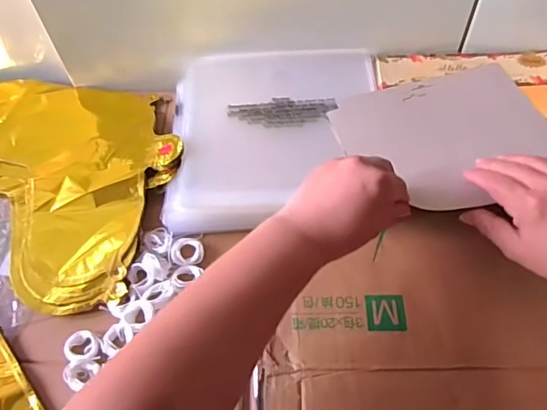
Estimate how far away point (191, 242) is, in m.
0.470
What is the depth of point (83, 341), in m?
0.425
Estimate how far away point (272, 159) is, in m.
0.517
